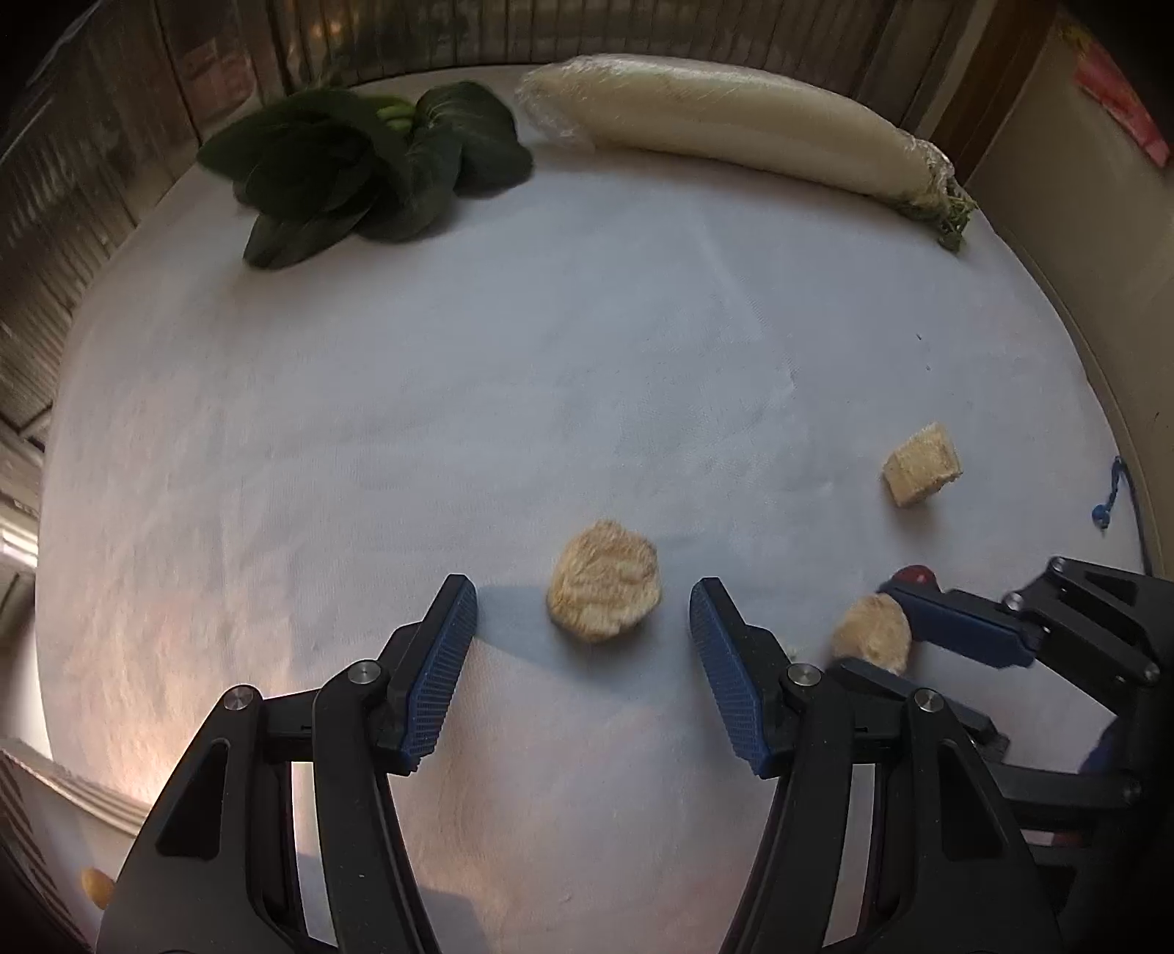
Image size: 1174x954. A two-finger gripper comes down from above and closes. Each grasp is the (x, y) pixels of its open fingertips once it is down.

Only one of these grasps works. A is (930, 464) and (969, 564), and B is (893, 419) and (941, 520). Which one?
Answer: B

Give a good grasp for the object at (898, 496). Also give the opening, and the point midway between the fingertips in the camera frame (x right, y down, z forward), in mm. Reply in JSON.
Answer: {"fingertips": [[885, 423], [936, 523]], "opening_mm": 45, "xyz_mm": [128, -2, 141]}

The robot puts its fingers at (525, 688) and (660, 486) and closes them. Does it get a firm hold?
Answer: Yes

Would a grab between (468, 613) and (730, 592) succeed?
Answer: Yes

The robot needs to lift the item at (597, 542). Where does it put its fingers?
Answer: [[534, 526], [669, 641]]

